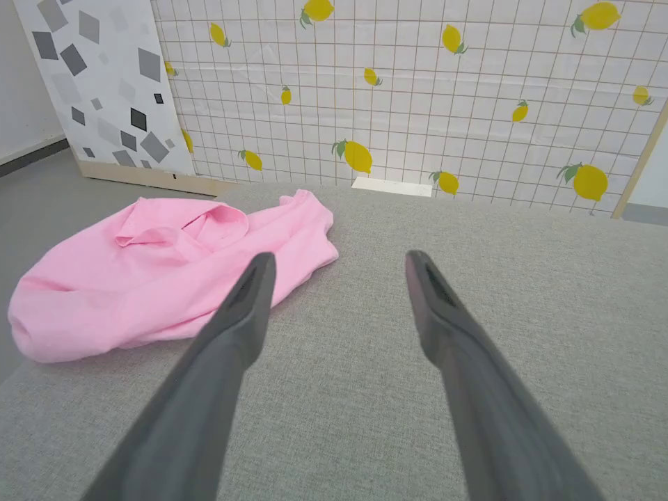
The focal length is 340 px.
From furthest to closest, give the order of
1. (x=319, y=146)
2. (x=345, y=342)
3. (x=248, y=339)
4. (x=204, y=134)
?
1. (x=204, y=134)
2. (x=319, y=146)
3. (x=345, y=342)
4. (x=248, y=339)

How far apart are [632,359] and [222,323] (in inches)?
11.54

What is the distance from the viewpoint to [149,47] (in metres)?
0.903

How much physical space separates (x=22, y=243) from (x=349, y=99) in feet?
3.530

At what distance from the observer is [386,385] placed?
9.06 inches

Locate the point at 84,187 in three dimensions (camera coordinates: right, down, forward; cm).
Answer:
(-97.6, -24.7, 127.3)

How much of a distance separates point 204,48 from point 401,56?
523 millimetres

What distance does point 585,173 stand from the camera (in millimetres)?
814

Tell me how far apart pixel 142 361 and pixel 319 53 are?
80.8 cm

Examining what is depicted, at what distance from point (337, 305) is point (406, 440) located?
0.375 ft

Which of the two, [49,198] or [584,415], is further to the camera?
[49,198]

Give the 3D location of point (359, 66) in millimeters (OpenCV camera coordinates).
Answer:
(61, -451, 808)

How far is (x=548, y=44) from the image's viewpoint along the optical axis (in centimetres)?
68.6

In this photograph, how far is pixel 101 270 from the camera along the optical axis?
28.5cm

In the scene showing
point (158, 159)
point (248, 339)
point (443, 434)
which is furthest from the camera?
point (158, 159)

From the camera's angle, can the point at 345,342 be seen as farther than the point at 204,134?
No

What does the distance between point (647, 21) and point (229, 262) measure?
90.0cm

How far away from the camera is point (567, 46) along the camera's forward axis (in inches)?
26.79

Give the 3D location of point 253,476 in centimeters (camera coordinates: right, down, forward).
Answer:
(-4.5, 12.7, 19.1)

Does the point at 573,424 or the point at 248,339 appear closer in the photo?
the point at 248,339

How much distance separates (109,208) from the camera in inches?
44.66

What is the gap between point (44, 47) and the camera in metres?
0.986

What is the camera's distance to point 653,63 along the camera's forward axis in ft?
2.147
